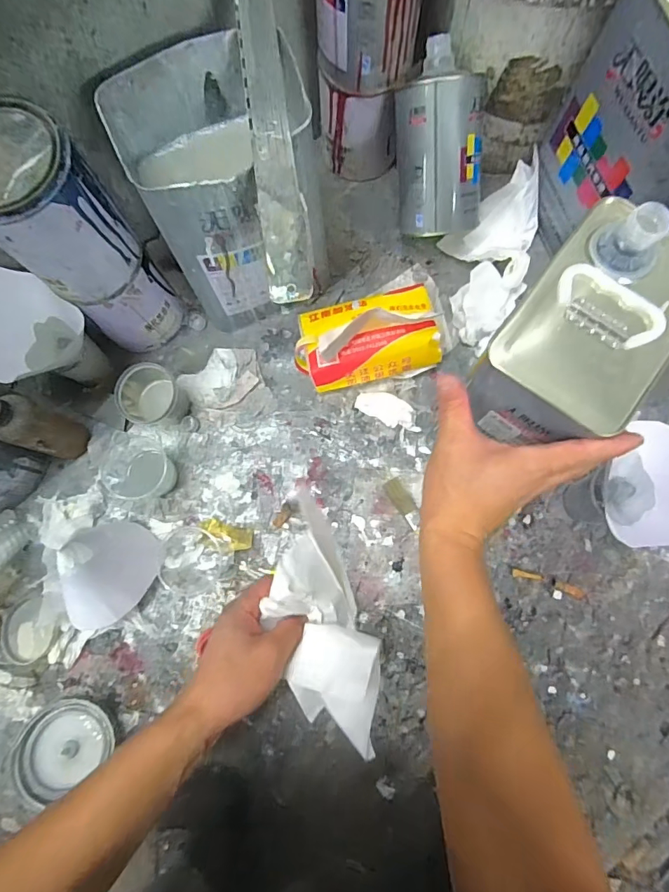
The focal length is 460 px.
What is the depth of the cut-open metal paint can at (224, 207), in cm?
49.4
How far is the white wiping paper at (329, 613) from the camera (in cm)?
39.6
